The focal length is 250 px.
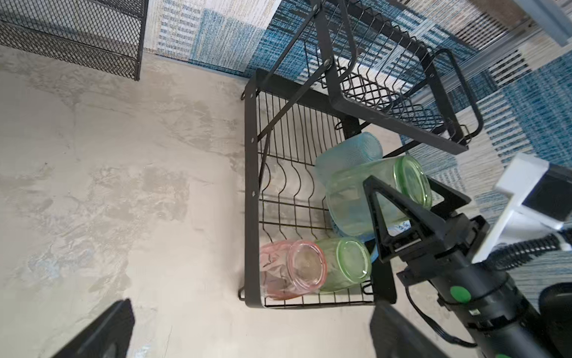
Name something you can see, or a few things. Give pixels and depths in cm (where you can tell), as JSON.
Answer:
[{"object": "peach-pink cup", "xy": [294, 270], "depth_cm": 33.0}, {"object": "translucent green tumbler", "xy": [351, 198]}]

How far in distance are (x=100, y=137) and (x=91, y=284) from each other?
0.657 ft

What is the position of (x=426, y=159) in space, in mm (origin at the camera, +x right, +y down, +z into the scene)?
(430, -58, 842)

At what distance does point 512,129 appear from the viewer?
68.3 centimetres

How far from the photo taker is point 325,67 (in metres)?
0.301

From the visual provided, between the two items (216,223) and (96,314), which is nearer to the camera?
(96,314)

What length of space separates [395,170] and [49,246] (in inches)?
16.66

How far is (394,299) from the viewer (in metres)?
0.489

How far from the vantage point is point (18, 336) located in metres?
0.241

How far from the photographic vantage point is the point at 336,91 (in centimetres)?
28.5

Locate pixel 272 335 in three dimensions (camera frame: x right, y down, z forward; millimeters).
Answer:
(-25, 231, 401)

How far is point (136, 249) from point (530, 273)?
833 mm

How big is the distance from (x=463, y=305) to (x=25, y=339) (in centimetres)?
45.0

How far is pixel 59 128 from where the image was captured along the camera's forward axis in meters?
0.324

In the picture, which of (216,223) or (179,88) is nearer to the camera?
(216,223)

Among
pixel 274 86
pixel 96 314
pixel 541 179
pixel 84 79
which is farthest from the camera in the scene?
pixel 274 86

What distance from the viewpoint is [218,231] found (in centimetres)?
40.7

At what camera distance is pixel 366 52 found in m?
0.615
